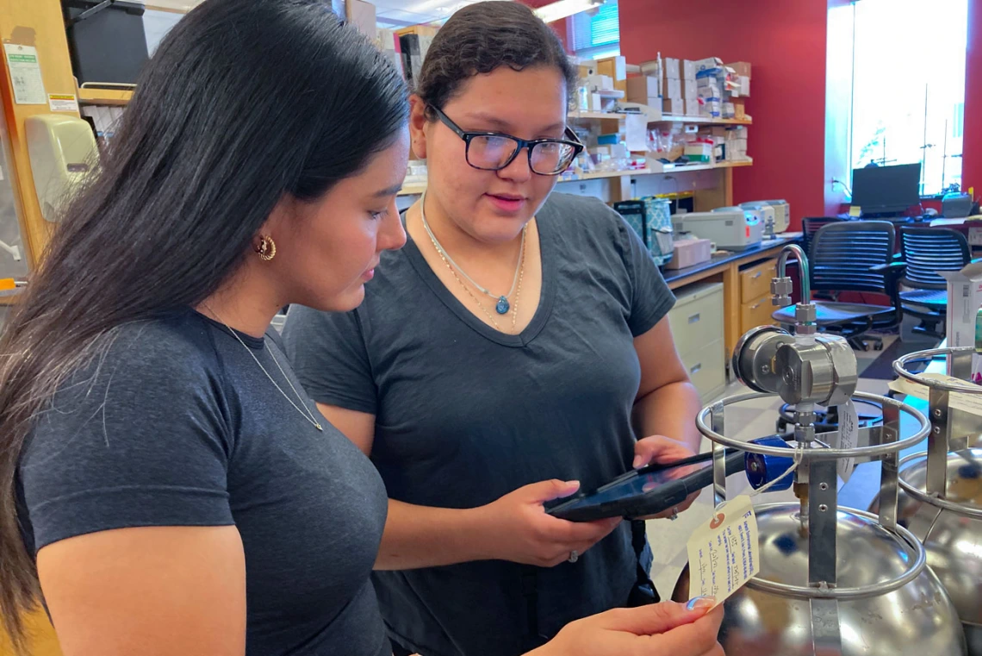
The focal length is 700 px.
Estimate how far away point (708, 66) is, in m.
5.727
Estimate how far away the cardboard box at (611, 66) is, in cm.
484.0
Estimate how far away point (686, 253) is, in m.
4.354
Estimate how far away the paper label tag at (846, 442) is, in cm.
66.6
